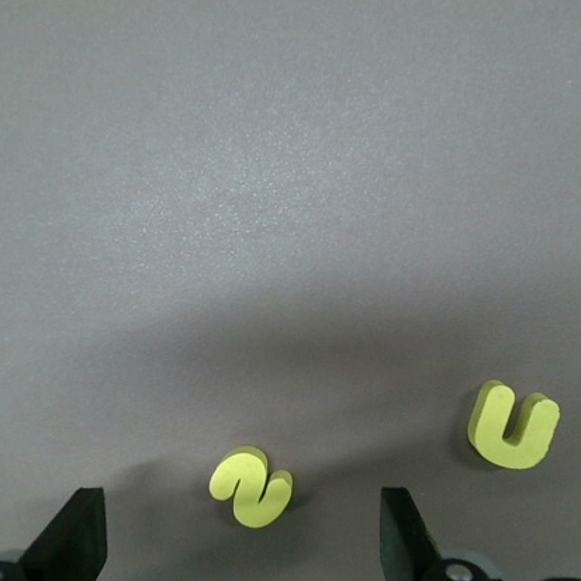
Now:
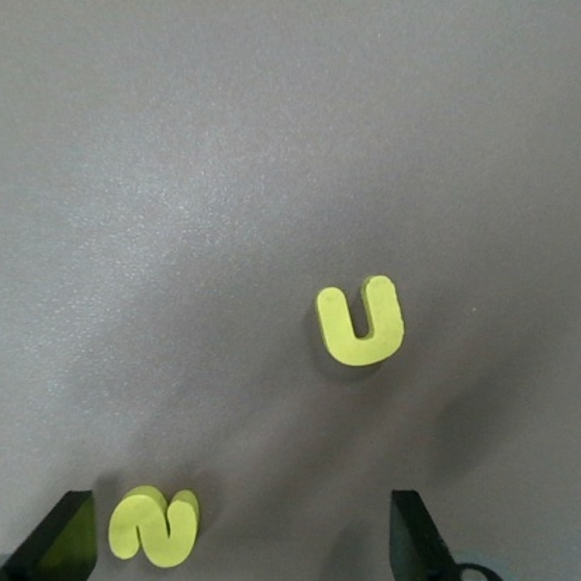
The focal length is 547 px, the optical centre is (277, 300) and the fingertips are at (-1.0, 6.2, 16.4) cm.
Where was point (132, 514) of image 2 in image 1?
[240, 467]
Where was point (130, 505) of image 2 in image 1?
[240, 460]
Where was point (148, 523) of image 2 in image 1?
[249, 482]
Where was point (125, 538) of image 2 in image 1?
[226, 485]
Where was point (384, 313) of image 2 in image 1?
[538, 432]
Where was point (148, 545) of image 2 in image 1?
[239, 501]
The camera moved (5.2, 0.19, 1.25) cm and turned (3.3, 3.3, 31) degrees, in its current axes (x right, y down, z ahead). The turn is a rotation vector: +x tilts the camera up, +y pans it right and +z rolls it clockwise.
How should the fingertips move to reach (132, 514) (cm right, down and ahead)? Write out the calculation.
In image 1: (240, 467)
Lens distortion: small
Without the rotation = (240, 467) rotated by (-3.3, -3.3, -31) degrees = (311, 504)
Shift in x = 311 - 132 = 179 px
Pixels from centre = 311 - 277 = 34 px
Depth = (focal length * move right - pixels from centre * move ahead) / shift = (547 * 5.2 - 34 * 1.25) / 179 = (2844.4 - 42.5) / 179 = 2801.9 / 179 = 15.7 cm
Right of the camera = (x - centre x) * depth / focal length = (132 - 277) * 15.7 / 547 = -4.2 cm
Down from the camera = (y - centre y) * depth / focal length = (514 - 300) * 15.7 / 547 = 6.1 cm
From the fingertips = (right, down, depth) - fingertips = (-4.2, 6.1, 15.7) - (-1.0, 6.2, 16.4) = (-3.2, -0.1, -0.7) cm
If I closed now, would that point be between the fingertips? maybe
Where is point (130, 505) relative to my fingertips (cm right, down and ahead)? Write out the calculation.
In image 1: (240, 460)
Lens distortion: small
Without the rotation = (240, 460) rotated by (-3.3, -3.3, -31) degrees = (307, 498)
Shift in x = 307 - 130 = 177 px
Pixels from centre = 307 - 277 = 30 px
Depth = (focal length * move right - pixels from centre * move ahead) / shift = (547 * 5.2 - 30 * 1.25) / 177 = (2844.4 - 37.5) / 177 = 2806.9 / 177 = 15.9 cm
Right of the camera = (x - centre x) * depth / focal length = (130 - 277) * 15.9 / 547 = -4.3 cm
Down from the camera = (y - centre y) * depth / focal length = (505 - 300) * 15.9 / 547 = 6.0 cm
From the fingertips = (right, down, depth) - fingertips = (-4.3, 6.0, 15.9) - (-1.0, 6.2, 16.4) = (-3.3, -0.2, -0.5) cm
If I closed now, would that point be between the fingertips? maybe
